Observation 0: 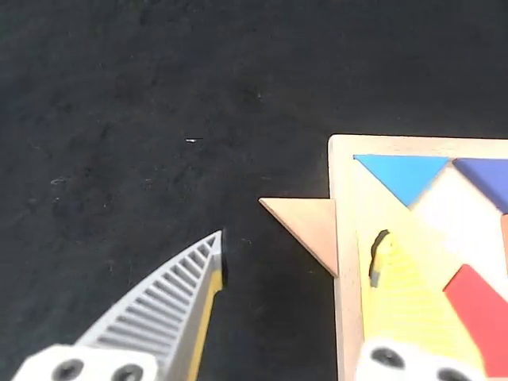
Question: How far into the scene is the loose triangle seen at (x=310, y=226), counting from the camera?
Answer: 16.6cm, roughly.

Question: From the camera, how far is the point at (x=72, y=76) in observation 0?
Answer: Estimated at 17.3cm.

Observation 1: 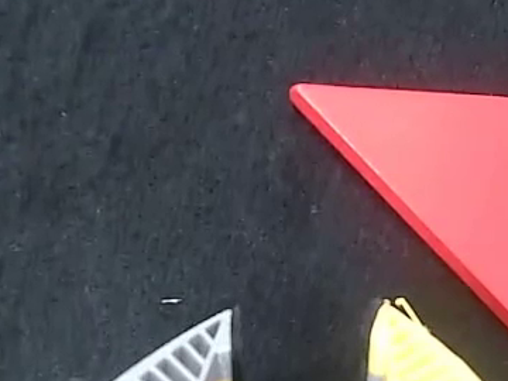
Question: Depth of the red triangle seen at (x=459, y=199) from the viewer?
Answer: 15.6cm, roughly.

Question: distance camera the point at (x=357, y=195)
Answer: Roughly 15.9cm.

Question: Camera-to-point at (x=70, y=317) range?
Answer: Its depth is about 14.6cm.

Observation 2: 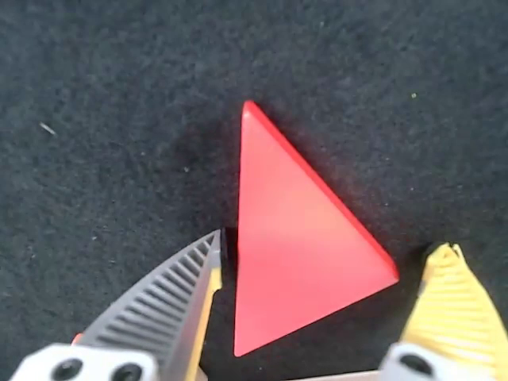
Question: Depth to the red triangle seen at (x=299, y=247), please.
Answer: 11.1cm.

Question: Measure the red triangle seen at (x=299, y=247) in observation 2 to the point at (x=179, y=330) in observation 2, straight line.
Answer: Just about 4.4cm.

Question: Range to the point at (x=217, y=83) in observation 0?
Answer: The depth is 17.9cm.

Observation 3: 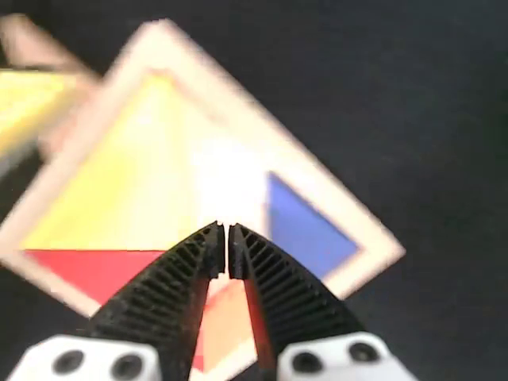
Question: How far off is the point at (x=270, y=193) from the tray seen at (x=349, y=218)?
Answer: Somewhere around 3.5cm.

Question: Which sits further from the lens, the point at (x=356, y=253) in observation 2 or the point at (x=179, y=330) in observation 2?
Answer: That would be the point at (x=356, y=253) in observation 2.

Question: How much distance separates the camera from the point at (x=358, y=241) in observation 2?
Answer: The camera is 10.6cm from the point at (x=358, y=241) in observation 2.

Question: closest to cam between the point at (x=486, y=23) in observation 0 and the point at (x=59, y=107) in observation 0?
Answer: That's the point at (x=59, y=107) in observation 0.

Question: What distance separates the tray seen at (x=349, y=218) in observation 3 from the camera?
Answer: About 15.2cm.

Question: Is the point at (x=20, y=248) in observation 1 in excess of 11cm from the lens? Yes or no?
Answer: yes

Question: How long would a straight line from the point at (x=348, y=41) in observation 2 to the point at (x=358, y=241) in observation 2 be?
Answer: 5.6cm

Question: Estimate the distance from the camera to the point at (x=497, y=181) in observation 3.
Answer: Roughly 14.7cm from the viewpoint.

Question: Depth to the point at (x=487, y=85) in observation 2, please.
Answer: Around 8.2cm.

